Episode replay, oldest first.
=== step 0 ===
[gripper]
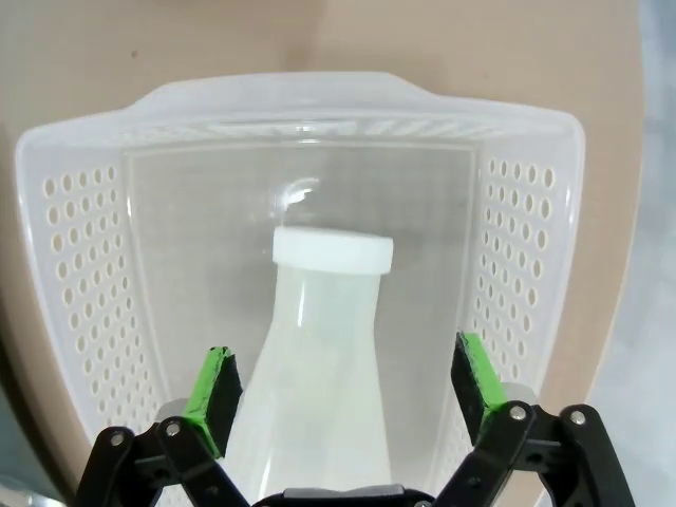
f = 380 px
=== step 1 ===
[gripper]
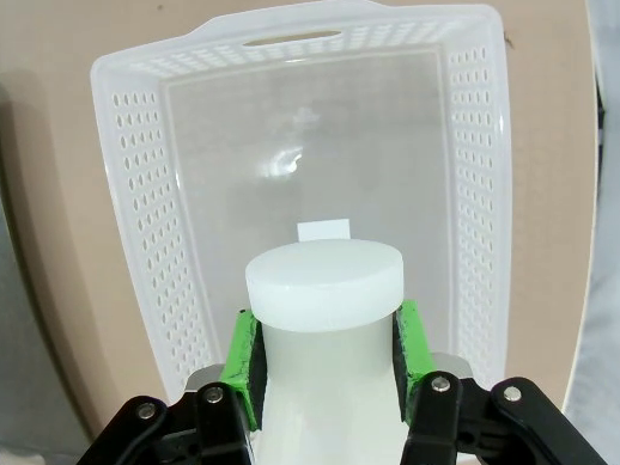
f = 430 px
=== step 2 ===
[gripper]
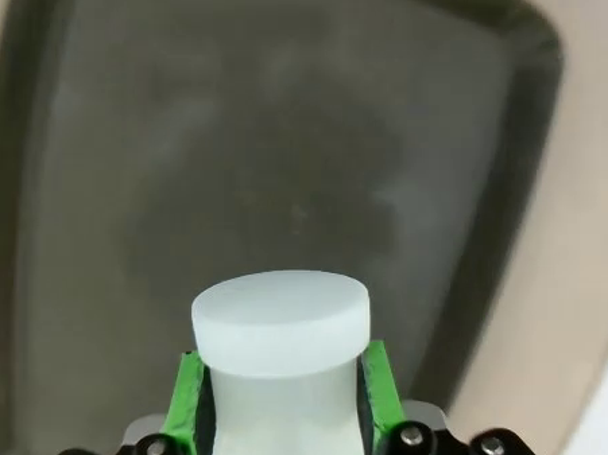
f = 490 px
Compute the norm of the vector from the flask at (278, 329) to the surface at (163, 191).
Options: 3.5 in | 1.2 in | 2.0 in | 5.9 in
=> 5.9 in
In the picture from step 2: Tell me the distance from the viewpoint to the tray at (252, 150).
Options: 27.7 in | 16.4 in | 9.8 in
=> 9.8 in
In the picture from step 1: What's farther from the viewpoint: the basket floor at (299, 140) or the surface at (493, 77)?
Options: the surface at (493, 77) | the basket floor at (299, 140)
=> the basket floor at (299, 140)
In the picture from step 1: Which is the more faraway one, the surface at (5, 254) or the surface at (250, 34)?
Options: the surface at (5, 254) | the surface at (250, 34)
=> the surface at (5, 254)
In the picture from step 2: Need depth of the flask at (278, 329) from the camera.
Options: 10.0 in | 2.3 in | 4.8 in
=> 4.8 in
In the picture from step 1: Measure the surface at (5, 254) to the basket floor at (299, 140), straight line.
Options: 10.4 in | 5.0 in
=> 10.4 in
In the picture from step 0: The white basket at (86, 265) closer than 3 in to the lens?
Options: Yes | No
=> No
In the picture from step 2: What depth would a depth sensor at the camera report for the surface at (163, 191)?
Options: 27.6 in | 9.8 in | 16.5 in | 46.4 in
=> 9.8 in
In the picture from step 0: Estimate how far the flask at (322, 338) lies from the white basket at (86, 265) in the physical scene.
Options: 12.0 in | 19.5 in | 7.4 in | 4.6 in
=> 4.6 in
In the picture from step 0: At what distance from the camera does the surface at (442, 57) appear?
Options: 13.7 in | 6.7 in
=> 6.7 in
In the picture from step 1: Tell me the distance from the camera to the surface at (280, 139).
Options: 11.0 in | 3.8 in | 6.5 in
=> 11.0 in
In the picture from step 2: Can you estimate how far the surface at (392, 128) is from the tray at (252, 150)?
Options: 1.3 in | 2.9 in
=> 2.9 in
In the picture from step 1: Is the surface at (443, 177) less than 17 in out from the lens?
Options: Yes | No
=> Yes
